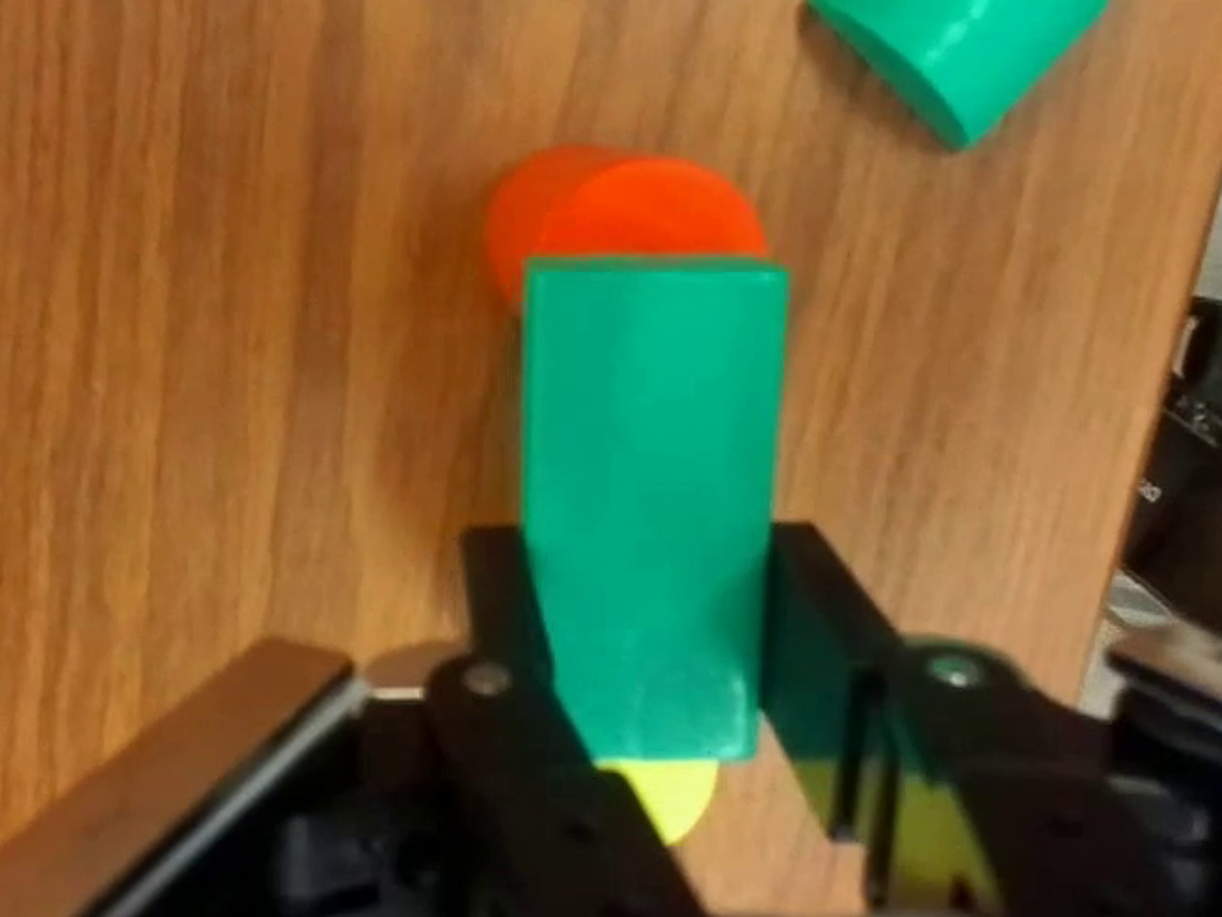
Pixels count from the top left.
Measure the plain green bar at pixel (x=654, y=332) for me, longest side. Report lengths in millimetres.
About 60 millimetres
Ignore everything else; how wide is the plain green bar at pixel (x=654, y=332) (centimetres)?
About 2.9 centimetres
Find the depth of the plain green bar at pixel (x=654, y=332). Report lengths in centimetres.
About 15.7 centimetres
